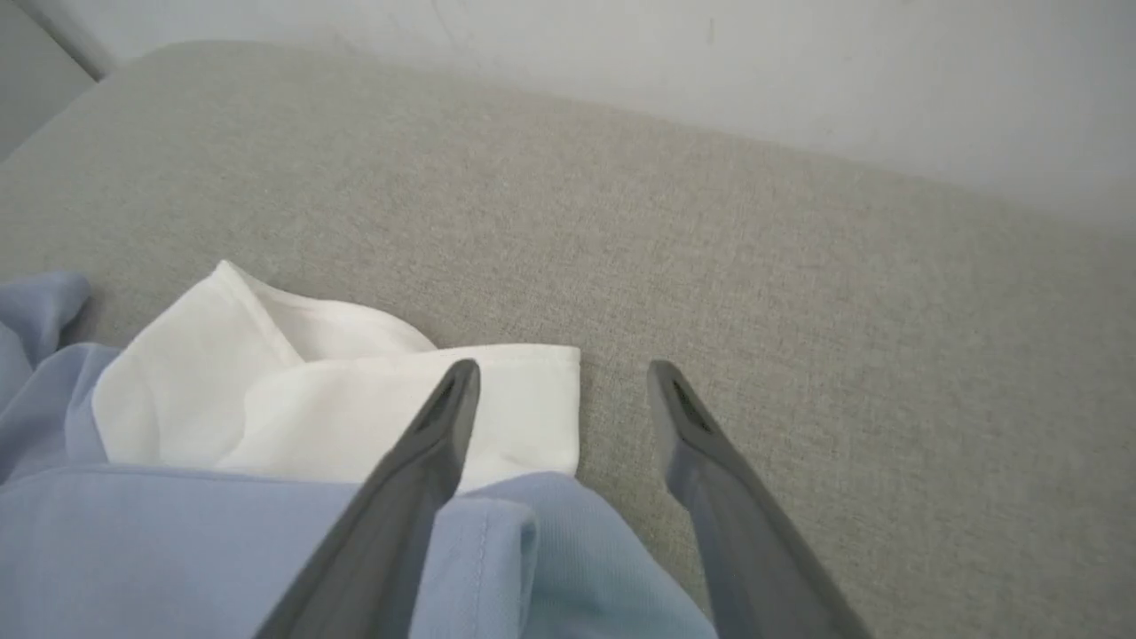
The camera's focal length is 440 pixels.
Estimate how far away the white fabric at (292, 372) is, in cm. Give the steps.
Real span ~ 18.3 cm
Opposite edges: (119, 356), (579, 401)
Apparent span = sqrt((579 - 119)**2 + (401 - 356)**2) = 462 px
Distance from the camera = focal length * real span / apparent span = 440 * 18.3 / 462 = 17.4 cm
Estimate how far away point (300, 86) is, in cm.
33.1
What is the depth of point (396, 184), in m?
0.258
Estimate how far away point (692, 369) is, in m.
0.190
